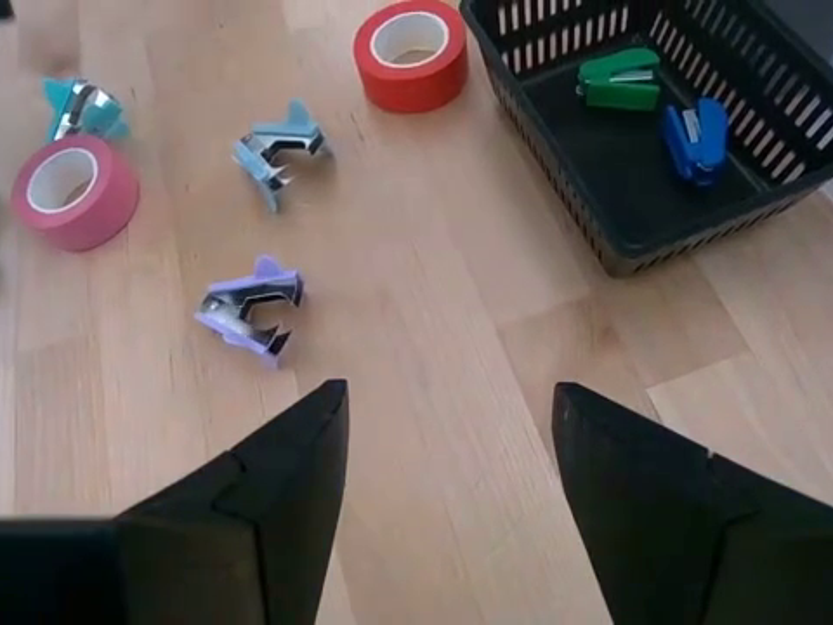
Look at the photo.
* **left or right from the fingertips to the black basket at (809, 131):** right
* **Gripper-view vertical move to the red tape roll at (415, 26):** up
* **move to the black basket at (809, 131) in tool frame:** right by 15.7 cm, then up by 4.4 cm, then forward by 14.7 cm
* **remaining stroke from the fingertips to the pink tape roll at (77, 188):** 22.3 cm
